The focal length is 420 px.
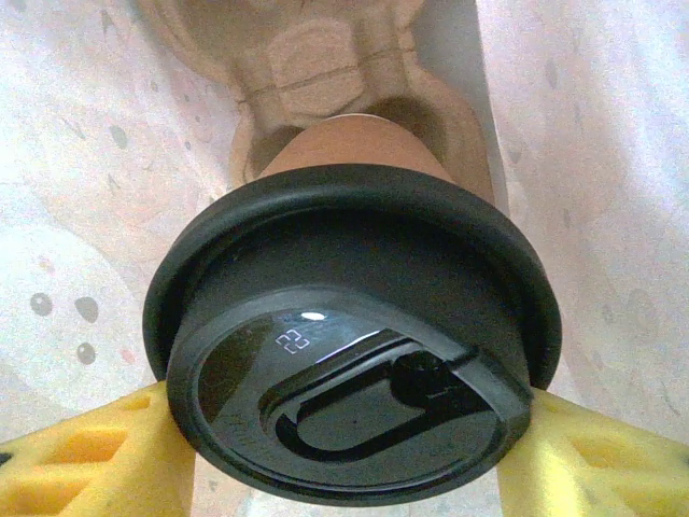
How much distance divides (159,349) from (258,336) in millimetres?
33

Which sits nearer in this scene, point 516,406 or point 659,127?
point 516,406

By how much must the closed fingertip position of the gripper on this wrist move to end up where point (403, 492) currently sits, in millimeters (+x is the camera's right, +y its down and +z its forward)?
(12, 20, 2)

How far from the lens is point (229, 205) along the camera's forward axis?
0.077 meters

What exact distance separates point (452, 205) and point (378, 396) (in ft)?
0.127

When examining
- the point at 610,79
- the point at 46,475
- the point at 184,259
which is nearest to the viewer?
the point at 46,475

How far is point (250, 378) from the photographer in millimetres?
79

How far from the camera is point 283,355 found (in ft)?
0.250

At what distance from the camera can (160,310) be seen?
0.087 m

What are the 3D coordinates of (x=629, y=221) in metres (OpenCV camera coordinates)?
(0.146, -0.019, 0.213)

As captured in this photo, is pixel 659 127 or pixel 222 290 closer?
pixel 222 290

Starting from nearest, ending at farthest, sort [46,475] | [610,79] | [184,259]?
[46,475] < [184,259] < [610,79]

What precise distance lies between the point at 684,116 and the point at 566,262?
84 millimetres

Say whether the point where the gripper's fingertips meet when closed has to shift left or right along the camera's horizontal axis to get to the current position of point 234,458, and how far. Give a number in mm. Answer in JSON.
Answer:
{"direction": "left", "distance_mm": 25}

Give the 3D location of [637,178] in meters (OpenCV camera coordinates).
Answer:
(0.141, -0.038, 0.200)

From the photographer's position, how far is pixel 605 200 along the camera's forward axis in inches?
8.21

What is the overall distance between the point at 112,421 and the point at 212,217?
4.0 centimetres

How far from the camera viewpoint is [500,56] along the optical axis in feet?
0.583

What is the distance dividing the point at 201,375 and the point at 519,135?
7.03 inches

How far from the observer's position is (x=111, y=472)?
0.202ft

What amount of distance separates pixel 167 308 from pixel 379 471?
0.058 metres

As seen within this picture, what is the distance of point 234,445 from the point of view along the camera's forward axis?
0.292 feet

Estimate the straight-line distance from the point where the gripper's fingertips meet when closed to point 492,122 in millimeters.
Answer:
155

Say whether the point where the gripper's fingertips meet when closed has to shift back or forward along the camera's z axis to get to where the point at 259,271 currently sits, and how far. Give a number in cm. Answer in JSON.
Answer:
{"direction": "back", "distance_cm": 2.2}

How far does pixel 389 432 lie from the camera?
87 mm

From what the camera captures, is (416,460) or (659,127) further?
(659,127)

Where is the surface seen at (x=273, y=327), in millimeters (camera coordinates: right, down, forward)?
(-12, 12, 73)
